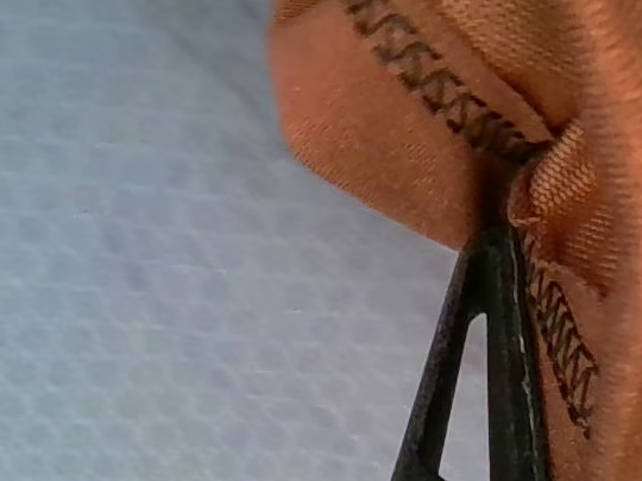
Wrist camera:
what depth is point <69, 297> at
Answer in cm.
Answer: Maybe 16.1 centimetres.
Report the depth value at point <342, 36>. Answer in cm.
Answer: Point <342, 36> sits about 12.4 centimetres away.
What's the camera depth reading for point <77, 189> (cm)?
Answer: That's 15.4 centimetres.
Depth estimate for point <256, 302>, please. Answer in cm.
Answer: 15.6 centimetres.
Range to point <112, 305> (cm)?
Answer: About 16.0 centimetres from the camera.
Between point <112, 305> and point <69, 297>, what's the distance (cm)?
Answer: It's about 0.8 centimetres.
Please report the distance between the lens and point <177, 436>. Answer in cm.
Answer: Point <177, 436> sits about 16.9 centimetres away.
